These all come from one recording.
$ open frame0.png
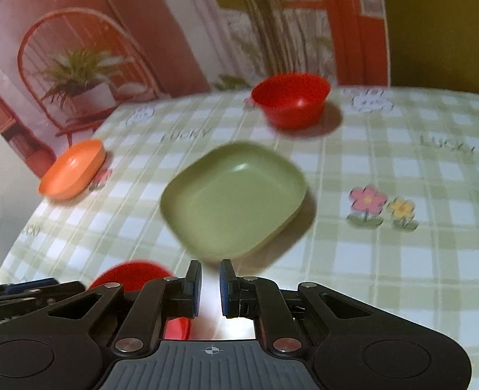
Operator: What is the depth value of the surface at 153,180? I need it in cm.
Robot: 38.7 centimetres
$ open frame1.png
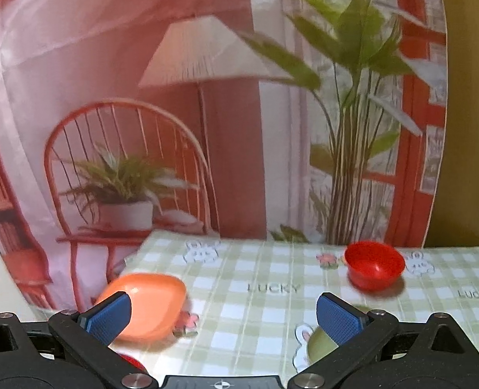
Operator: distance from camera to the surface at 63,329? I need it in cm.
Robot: 7.2 centimetres
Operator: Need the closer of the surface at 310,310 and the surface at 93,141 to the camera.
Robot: The surface at 310,310
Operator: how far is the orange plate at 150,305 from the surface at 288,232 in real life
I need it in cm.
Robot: 34.6 centimetres
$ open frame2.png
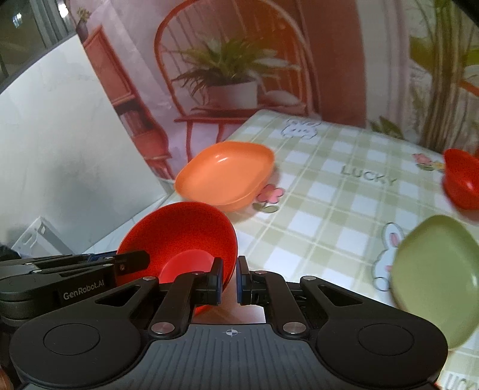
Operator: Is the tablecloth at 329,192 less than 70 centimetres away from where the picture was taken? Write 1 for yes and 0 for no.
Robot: 1
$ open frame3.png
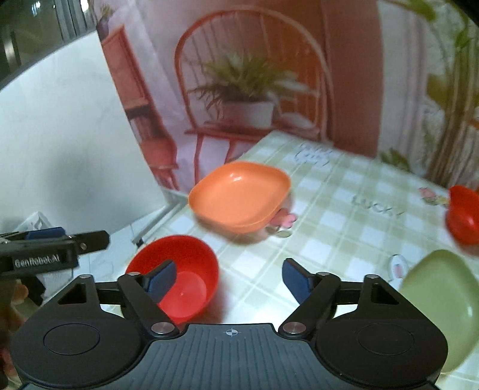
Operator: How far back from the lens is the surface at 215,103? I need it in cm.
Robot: 58.2 centimetres
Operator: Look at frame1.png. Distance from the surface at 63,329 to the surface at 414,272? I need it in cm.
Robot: 59.5 centimetres
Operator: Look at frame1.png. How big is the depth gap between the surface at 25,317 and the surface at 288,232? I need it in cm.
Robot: 23.1 centimetres
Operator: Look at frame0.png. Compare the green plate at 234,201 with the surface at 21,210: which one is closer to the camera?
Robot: The green plate at 234,201
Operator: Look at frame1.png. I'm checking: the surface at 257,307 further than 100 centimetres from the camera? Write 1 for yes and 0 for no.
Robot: 0
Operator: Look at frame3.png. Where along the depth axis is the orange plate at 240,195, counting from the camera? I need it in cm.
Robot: 38.3 centimetres
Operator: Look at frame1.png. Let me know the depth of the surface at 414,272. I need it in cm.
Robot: 49.4 centimetres
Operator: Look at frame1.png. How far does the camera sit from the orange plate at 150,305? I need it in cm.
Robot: 45.6 centimetres
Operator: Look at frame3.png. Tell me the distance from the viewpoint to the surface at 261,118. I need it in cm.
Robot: 55.8 centimetres
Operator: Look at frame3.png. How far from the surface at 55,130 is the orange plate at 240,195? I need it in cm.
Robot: 93.3 centimetres
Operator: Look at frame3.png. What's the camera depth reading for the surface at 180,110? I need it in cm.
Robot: 64.9 centimetres
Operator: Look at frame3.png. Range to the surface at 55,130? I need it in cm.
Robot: 73.7 centimetres
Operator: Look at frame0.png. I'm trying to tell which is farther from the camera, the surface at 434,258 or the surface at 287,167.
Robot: The surface at 287,167
